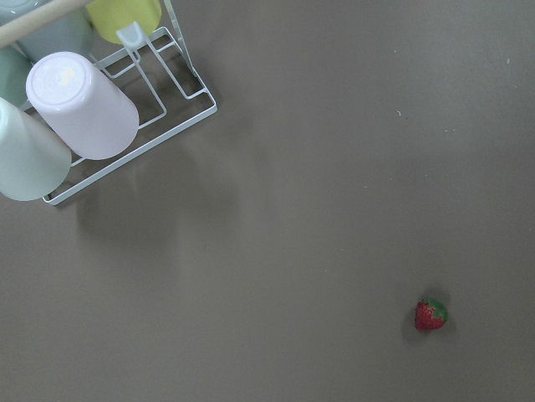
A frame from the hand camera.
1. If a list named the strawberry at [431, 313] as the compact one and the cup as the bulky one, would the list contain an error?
no
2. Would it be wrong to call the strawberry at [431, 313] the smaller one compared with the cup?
no
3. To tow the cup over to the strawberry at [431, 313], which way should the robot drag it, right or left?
right
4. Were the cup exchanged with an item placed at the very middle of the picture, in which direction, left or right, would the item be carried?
left
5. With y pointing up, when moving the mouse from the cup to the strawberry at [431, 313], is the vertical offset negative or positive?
negative
